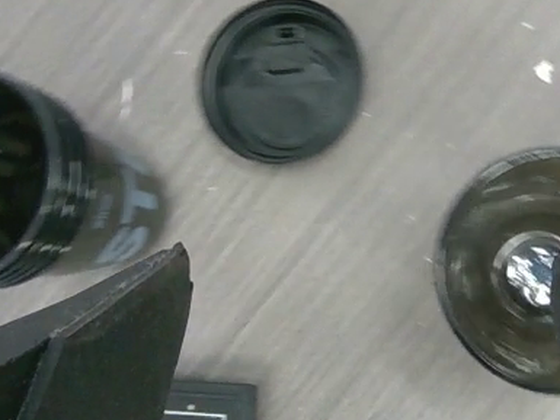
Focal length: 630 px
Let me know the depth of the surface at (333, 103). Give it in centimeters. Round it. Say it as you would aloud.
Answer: Thirty-four centimetres.
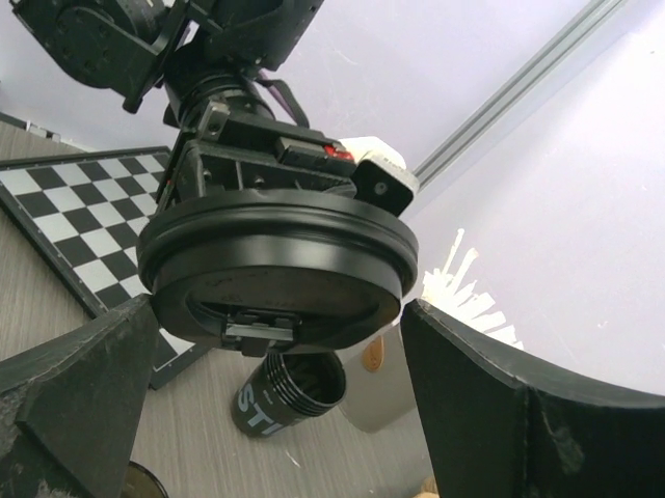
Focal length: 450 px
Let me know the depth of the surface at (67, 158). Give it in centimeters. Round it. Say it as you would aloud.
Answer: Fifty-five centimetres.
